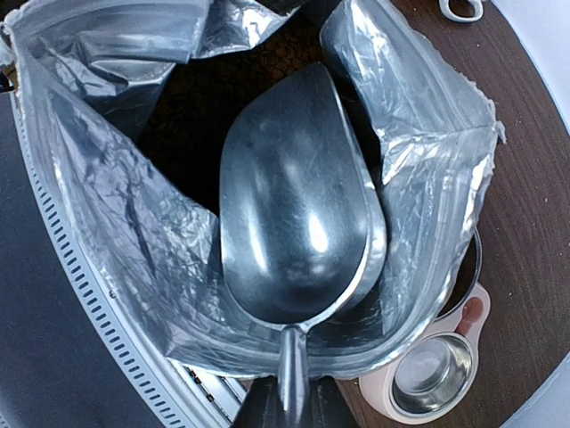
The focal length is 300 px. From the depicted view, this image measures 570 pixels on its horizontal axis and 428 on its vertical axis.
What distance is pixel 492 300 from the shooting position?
361 mm

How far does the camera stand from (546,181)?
1.253 ft

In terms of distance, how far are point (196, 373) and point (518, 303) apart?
479mm

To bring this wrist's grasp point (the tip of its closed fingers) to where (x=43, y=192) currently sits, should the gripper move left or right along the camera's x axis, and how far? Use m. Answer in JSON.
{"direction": "left", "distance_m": 0.326}

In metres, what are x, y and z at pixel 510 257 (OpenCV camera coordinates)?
(0.333, 0.068, 0.367)

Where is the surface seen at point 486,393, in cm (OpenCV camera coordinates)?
(32.0, 29.5, 35.6)

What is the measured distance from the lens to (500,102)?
0.38m

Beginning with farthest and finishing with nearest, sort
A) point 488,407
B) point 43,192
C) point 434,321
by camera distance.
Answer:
point 488,407
point 43,192
point 434,321

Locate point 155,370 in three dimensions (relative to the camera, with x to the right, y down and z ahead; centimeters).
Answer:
(-16.5, 19.5, 31.3)

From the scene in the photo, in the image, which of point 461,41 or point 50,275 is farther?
point 461,41

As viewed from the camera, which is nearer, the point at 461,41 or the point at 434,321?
the point at 434,321

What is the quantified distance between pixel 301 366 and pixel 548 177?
54.4 cm

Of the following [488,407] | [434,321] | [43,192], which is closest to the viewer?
[434,321]

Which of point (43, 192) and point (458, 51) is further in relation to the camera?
point (458, 51)

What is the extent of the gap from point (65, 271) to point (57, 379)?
0.17m

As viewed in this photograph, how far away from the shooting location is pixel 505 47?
389 millimetres

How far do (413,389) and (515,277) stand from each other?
229mm

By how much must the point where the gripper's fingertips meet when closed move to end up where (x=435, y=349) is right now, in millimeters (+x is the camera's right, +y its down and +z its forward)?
(183, 119, 234)

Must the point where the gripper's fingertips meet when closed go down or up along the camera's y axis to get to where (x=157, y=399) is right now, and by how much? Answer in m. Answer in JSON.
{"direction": "down", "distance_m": 0.185}

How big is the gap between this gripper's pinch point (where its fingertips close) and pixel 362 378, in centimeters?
29.7

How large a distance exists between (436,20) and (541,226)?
0.37 meters

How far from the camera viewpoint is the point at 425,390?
1.069 feet

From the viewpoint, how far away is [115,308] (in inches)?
12.30

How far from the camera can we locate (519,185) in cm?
37.4

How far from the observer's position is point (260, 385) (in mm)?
73

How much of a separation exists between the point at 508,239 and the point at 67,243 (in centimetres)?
61.0

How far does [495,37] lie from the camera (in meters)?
0.39
